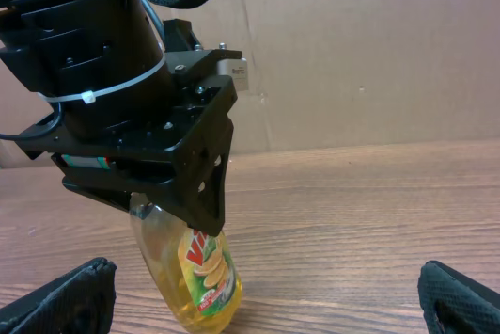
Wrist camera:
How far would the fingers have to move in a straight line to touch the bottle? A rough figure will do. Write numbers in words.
twelve centimetres
